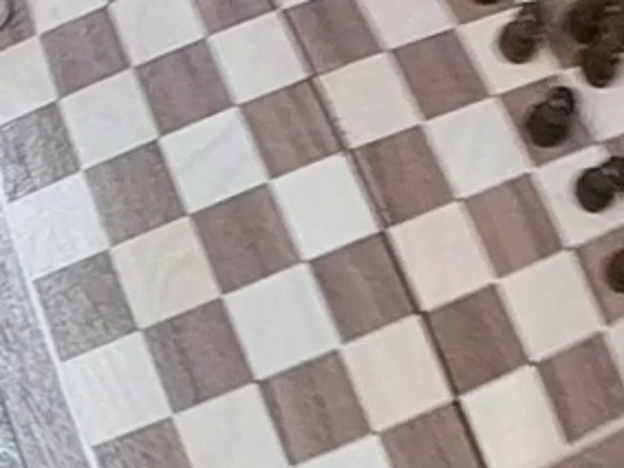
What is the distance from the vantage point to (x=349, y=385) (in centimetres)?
24.4

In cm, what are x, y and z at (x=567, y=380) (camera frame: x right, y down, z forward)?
(8.8, 4.9, 24.5)

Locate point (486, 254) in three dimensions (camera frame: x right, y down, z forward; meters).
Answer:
(0.060, 0.007, 0.255)

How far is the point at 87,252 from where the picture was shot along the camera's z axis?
253 mm

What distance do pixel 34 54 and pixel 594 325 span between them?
228 millimetres

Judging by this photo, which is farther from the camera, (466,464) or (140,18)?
(140,18)

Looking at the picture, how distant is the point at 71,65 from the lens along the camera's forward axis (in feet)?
0.89

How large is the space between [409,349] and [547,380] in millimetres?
49

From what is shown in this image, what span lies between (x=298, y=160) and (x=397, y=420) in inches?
3.72

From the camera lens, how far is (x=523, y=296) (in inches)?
9.91

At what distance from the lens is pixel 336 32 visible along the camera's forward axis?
0.27m

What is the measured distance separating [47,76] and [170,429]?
13.8cm

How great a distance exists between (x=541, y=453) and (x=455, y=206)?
0.09 m

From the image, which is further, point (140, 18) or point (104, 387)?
point (140, 18)

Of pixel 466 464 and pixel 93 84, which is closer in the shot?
pixel 466 464

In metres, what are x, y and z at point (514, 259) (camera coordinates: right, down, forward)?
(0.070, 0.008, 0.255)

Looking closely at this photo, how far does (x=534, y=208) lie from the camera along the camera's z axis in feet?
0.85

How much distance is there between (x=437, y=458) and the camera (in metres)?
0.24

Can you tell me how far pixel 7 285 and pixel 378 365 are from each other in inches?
5.16

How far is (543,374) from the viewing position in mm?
246

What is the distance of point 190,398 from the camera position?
0.24 meters
